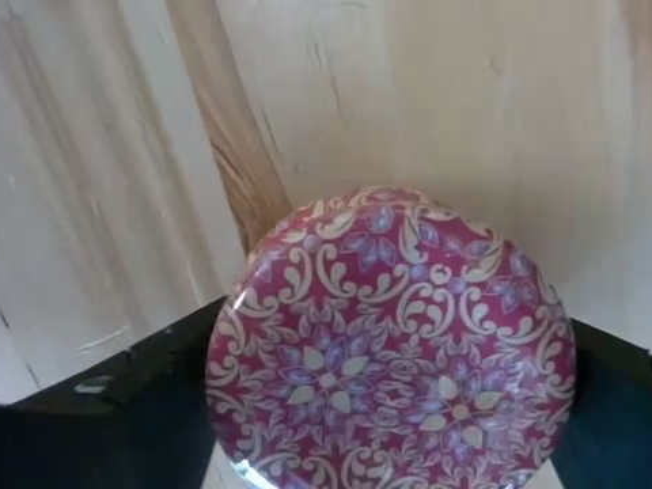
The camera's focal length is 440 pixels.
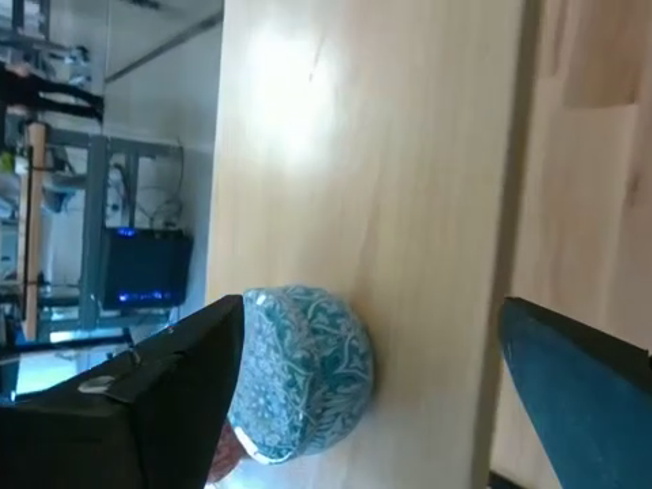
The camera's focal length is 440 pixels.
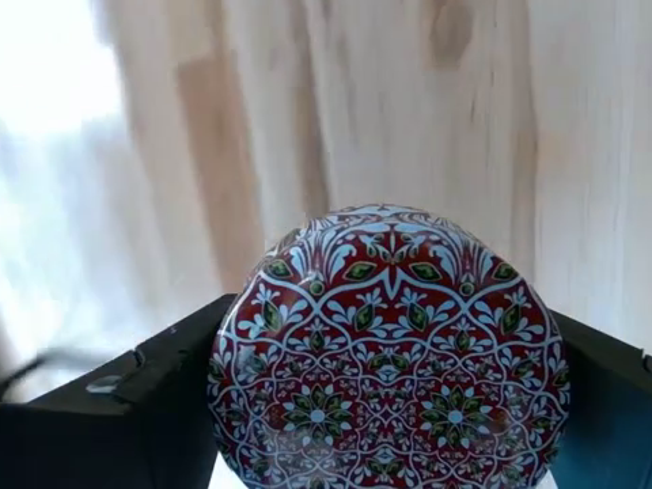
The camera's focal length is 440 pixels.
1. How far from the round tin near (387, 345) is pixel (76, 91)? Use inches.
11.5 inches
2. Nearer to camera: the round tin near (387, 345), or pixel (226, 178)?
the round tin near (387, 345)
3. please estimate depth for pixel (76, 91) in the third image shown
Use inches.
11.0 inches
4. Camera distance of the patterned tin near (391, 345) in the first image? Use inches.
2.9 inches
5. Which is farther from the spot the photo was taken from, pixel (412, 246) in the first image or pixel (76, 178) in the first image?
pixel (76, 178) in the first image
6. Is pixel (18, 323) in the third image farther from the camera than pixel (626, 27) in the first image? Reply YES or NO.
YES
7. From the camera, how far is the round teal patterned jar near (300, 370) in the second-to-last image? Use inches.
5.3 inches
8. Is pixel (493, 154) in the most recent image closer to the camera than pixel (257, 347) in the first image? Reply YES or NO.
NO
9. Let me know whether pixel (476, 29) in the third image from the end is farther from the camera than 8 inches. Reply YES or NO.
NO
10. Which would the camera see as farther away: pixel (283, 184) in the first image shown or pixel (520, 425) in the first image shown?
pixel (283, 184) in the first image shown
